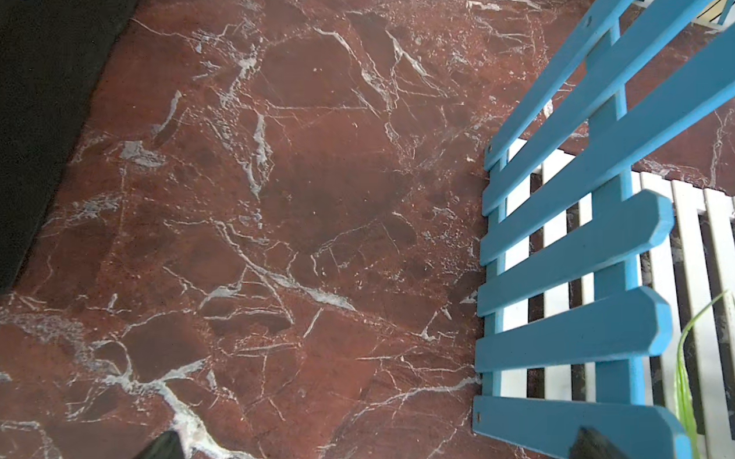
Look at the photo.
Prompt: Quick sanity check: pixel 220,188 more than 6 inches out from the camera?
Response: Yes.

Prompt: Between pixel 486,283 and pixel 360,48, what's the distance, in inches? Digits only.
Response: 8.7

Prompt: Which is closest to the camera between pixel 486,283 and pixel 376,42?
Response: pixel 486,283

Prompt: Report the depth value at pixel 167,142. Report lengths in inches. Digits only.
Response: 11.6

